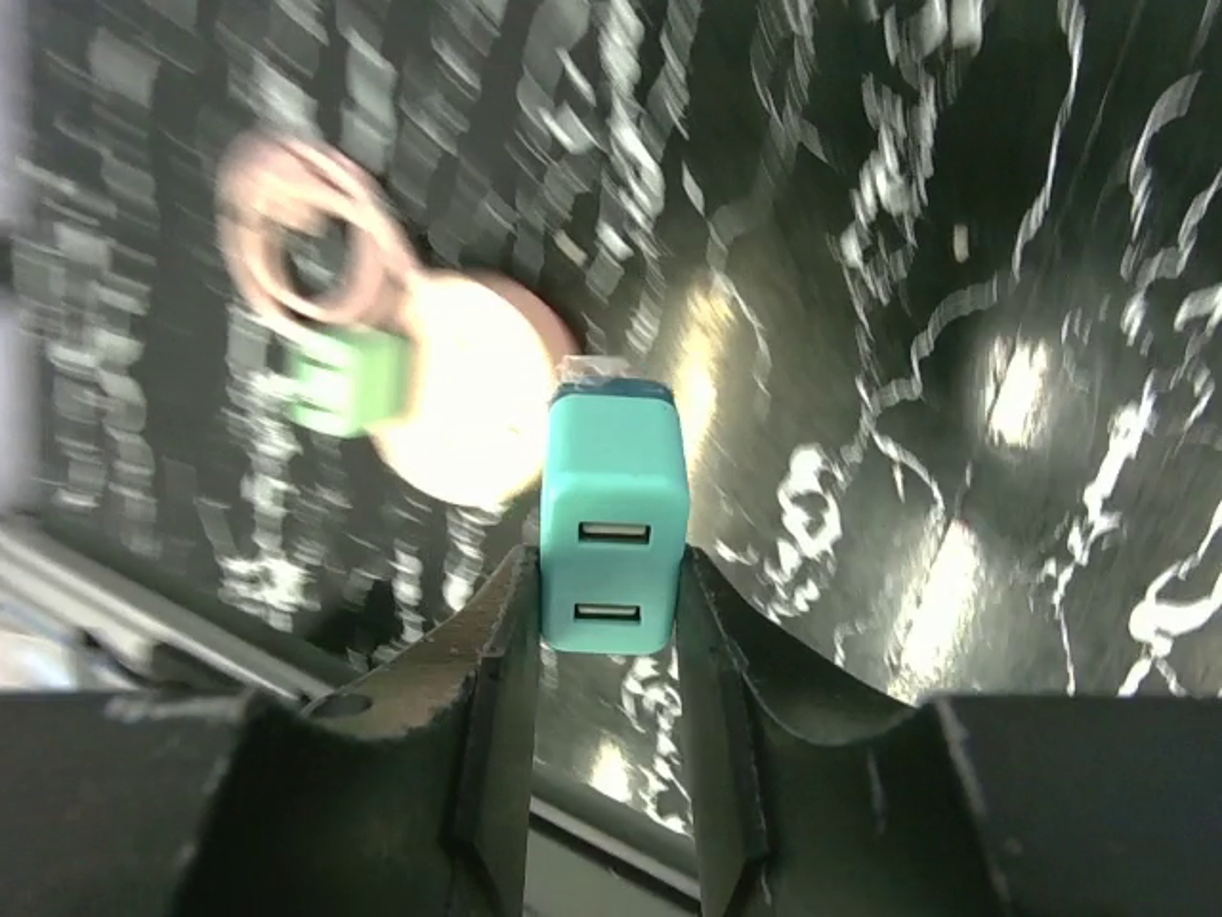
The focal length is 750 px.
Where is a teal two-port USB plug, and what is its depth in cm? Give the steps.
Location: (611, 516)
Edge pixels: (540, 501), (689, 512)
Span in the image = sqrt((689 - 540)^2 + (512 - 501)^2) = 149 px
Physical span ≈ 2.5 cm
Depth = focal length * physical span / span in the image = 750 * 2.5 / 149 = 12.6 cm
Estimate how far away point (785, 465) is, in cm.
30.4
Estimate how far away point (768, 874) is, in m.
0.07
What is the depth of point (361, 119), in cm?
35.1
